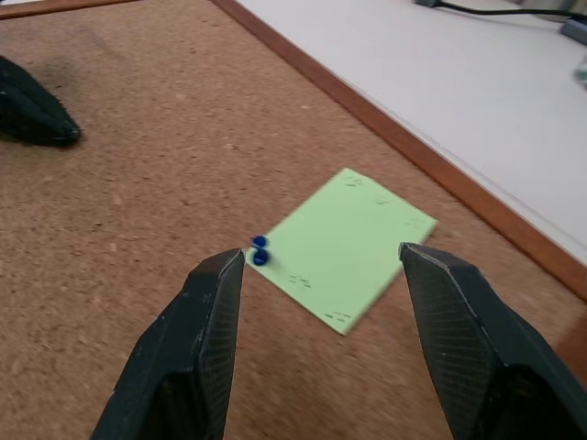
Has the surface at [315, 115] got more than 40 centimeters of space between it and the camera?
No.
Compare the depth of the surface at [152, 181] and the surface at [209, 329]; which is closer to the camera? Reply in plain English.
Looks like the surface at [209, 329].
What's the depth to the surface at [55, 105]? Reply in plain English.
Around 17.5 centimeters.
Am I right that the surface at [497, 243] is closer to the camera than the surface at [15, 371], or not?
No.
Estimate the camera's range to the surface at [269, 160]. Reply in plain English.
The surface at [269, 160] sits about 18.5 centimeters away.
